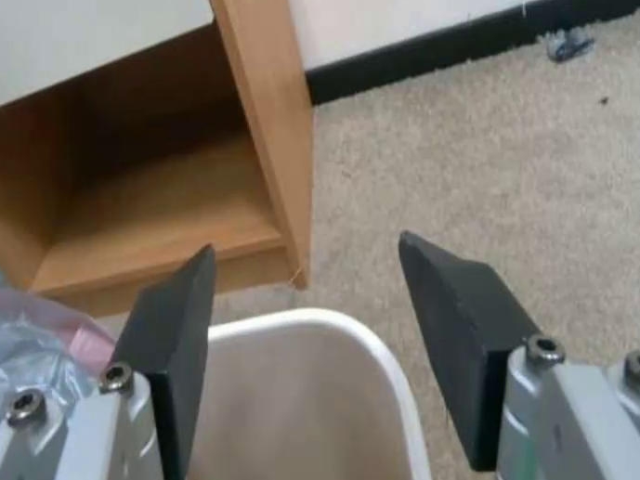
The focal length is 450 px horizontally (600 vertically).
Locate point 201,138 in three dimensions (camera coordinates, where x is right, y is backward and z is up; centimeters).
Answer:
(-19.8, -73.1, 12.6)

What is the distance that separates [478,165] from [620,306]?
230 mm

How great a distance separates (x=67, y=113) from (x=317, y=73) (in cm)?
43.8

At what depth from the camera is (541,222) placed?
600 mm

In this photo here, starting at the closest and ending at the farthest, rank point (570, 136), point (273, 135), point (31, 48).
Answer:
1. point (31, 48)
2. point (273, 135)
3. point (570, 136)

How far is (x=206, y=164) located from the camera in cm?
68.5

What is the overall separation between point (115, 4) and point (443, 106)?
0.545 m

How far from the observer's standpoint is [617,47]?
2.491ft

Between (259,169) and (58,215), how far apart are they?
13.24 inches

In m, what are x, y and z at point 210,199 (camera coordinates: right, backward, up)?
(-0.158, -0.637, 0.044)

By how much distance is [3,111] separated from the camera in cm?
58.9

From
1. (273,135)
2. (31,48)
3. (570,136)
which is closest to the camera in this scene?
(31,48)

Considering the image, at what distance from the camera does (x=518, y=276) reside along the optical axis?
55.9 centimetres

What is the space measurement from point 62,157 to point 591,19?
35.05 inches

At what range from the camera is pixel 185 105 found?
794mm

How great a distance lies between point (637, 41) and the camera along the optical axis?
75.7cm

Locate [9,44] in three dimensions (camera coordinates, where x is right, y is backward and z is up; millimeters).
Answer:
(-294, -396, 140)

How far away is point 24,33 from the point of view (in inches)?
15.43

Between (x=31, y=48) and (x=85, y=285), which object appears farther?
(x=85, y=285)

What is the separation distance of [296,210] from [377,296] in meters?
0.134

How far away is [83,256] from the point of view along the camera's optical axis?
629mm

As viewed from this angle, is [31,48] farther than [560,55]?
No

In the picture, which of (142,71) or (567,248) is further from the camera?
(142,71)
